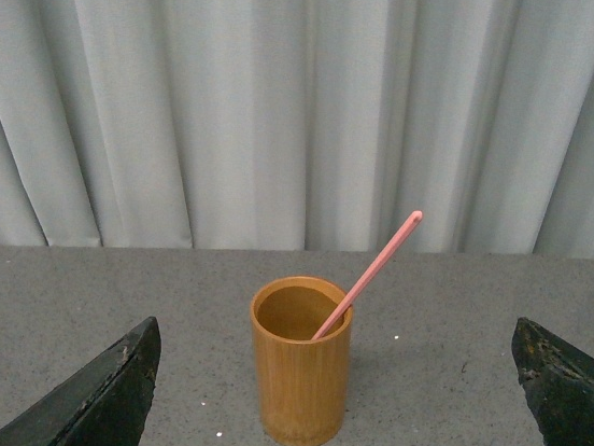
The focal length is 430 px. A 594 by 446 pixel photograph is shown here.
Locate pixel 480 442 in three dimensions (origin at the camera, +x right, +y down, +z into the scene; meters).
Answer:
(0.165, 0.197, 0.378)

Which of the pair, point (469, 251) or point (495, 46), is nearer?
point (495, 46)

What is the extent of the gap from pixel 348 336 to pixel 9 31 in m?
0.507

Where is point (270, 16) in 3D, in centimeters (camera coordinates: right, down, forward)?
(-3.0, -23.6, 49.3)

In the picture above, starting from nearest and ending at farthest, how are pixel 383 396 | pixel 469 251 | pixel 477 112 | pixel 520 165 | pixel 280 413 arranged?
pixel 280 413 < pixel 383 396 < pixel 477 112 < pixel 520 165 < pixel 469 251

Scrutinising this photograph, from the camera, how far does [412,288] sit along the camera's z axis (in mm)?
575

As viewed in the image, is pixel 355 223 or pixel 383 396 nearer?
pixel 383 396

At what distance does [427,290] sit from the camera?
0.571 m

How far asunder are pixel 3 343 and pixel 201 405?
0.256 m

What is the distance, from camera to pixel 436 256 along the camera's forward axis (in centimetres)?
64.3

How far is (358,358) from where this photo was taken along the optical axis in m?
0.463

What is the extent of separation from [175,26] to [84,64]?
125 millimetres

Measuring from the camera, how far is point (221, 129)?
575mm

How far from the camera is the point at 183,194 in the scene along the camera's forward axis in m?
0.622

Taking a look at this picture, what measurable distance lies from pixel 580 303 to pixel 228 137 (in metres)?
0.508

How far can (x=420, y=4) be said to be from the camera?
53.0 cm

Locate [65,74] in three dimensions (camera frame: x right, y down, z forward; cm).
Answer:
(-30.1, -19.2, 55.4)

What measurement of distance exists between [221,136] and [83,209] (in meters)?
0.238

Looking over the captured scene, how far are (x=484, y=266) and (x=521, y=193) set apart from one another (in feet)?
0.399

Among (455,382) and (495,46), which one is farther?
(495,46)

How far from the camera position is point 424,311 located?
0.532m

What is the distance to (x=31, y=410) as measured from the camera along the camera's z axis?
68mm

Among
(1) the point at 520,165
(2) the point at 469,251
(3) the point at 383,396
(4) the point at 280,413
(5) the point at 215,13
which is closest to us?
(4) the point at 280,413
